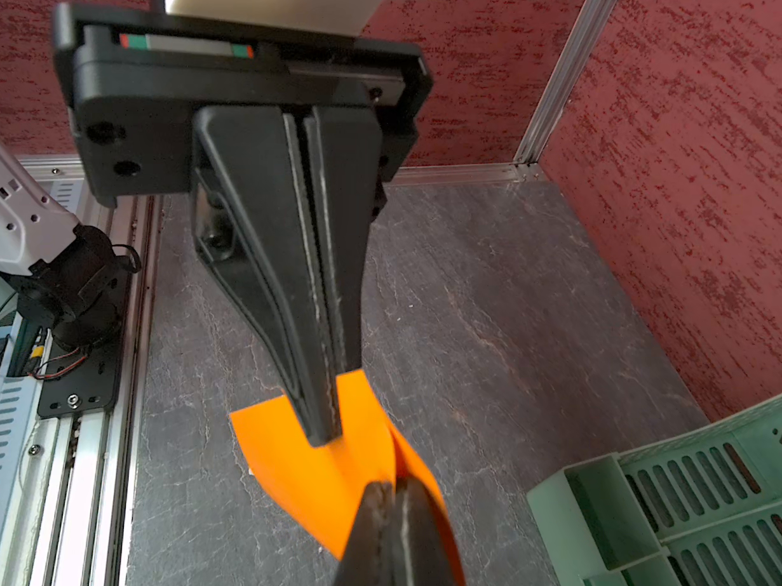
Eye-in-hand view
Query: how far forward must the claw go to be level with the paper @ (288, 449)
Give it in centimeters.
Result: 2.7 centimeters
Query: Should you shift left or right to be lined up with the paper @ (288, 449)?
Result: left
